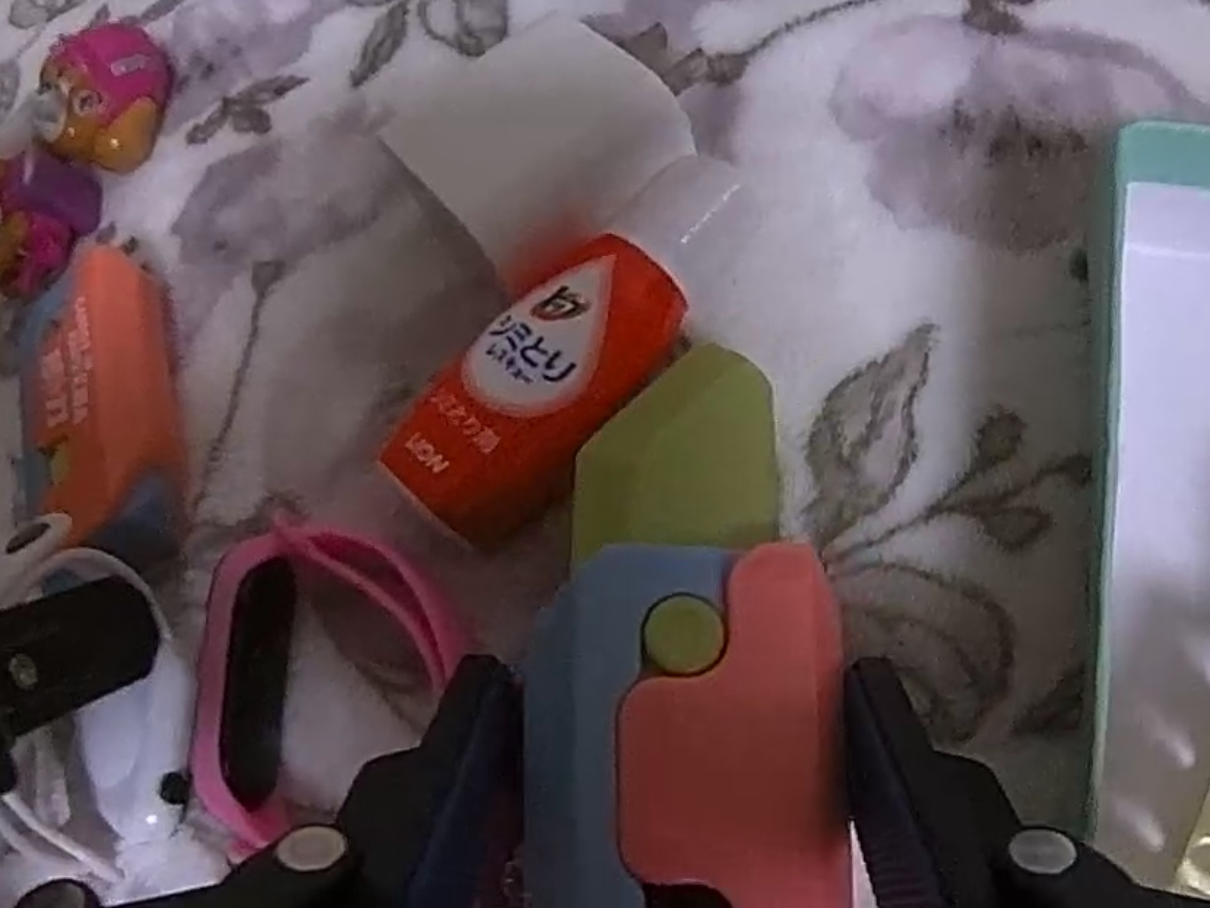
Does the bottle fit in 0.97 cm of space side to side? no
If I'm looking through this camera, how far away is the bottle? About 13 cm from the camera.
